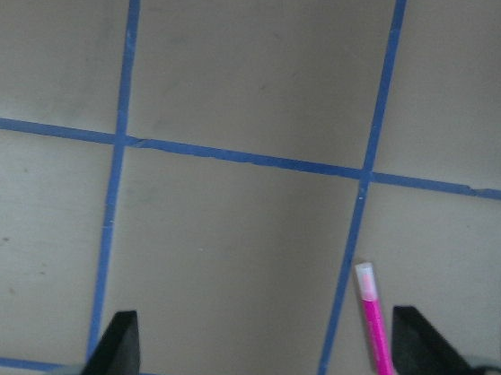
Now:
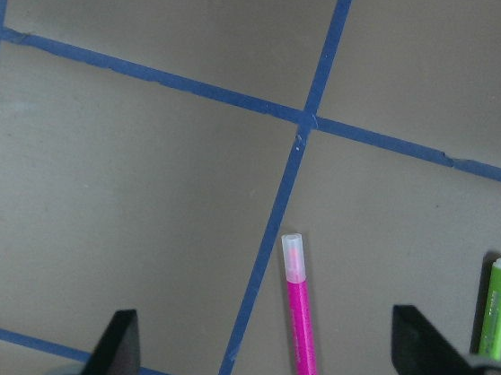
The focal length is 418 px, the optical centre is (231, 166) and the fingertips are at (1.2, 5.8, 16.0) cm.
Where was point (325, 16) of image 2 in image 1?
[371, 97]
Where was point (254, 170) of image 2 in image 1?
[329, 219]
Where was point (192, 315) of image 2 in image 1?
[291, 337]
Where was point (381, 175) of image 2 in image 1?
[424, 209]
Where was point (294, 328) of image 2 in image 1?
[373, 337]
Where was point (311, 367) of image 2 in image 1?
[387, 367]
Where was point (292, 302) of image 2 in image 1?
[368, 316]
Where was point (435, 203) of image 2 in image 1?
[465, 224]
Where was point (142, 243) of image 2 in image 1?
[247, 287]
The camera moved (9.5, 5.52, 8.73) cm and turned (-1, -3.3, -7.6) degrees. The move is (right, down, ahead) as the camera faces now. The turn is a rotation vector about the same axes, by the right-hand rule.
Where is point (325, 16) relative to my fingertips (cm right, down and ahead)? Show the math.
Same point in image 1: (371, 97)
Lens distortion: small
Without the rotation = (371, 97) rotated by (1, 3.3, 7.6) degrees = (407, 109)
Shift in y = 109 - 16 = 93 px
Pixels from centre = 109 - 166 = -57 px
Depth = (focal length * move down - pixels from centre * move ahead) / shift = (418 * 5.52 - (-57) * 8.73) / 93 = (2307.36 - (-497.61)) / 93 = 2804.97 / 93 = 30.2 cm
Right of the camera = (x - centre x) * depth / focal length = (325 - 231) * 30.2 / 418 = 6.8 cm
Down from the camera = (y - centre y) * depth / focal length = (16 - 166) * 30.2 / 418 = -10.8 cm
From the fingertips = (right, down, depth) - fingertips = (6.8, -10.8, 30.2) - (1.2, 5.8, 16.0) = (5.6, -16.6, 14.2) cm
Between the fingers? no
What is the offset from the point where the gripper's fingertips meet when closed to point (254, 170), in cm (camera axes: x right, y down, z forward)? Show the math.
Same point in image 1: (329, 219)
Lens distortion: small
Without the rotation = (329, 219) rotated by (1, 3.3, 7.6) degrees = (347, 227)
Shift in x = 347 - 254 = 93 px
Pixels from centre = 347 - 231 = 116 px
Depth = (focal length * move right - pixels from centre * move ahead) / shift = (418 * 9.5 - 116 * 8.73) / 93 = (3971 - 1012.68) / 93 = 2958.32 / 93 = 31.8 cm
Right of the camera = (x - centre x) * depth / focal length = (254 - 231) * 31.8 / 418 = 1.7 cm
Down from the camera = (y - centre y) * depth / focal length = (170 - 166) * 31.8 / 418 = 0.3 cm
From the fingertips = (right, down, depth) - fingertips = (1.7, 0.3, 31.8) - (1.2, 5.8, 16.0) = (0.5, -5.5, 15.8) cm
Between the fingers? no
